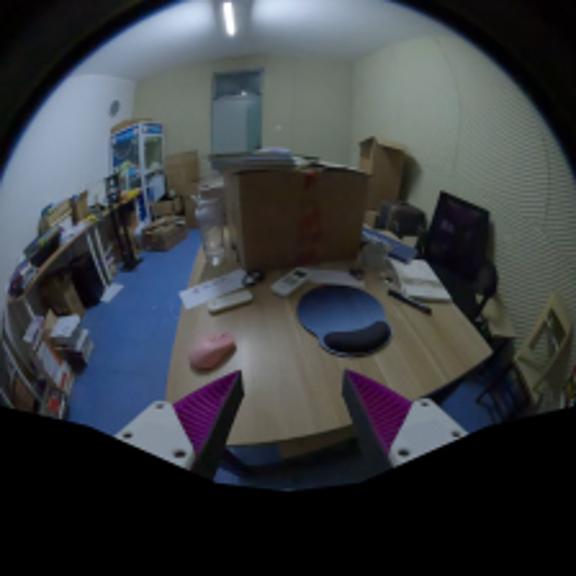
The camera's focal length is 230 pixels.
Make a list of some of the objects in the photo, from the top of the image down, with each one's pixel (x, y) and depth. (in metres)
- large cardboard box: [381, 160], 1.860 m
- large cardboard box: [183, 173], 2.688 m
- large cardboard box: [176, 207], 2.795 m
- clear plastic bottle: [209, 214], 0.635 m
- large cardboard box: [273, 217], 0.608 m
- large cardboard box: [168, 232], 2.425 m
- black office chair: [453, 245], 1.241 m
- white paper sheet: [315, 273], 0.700 m
- white remote control: [294, 279], 0.641 m
- open notebook: [417, 279], 0.660 m
- white paper sheet: [114, 289], 1.818 m
- white paper sheet: [194, 297], 0.597 m
- white remote control: [235, 299], 0.571 m
- blue mouse pad: [345, 320], 0.521 m
- pink computer mouse: [212, 348], 0.417 m

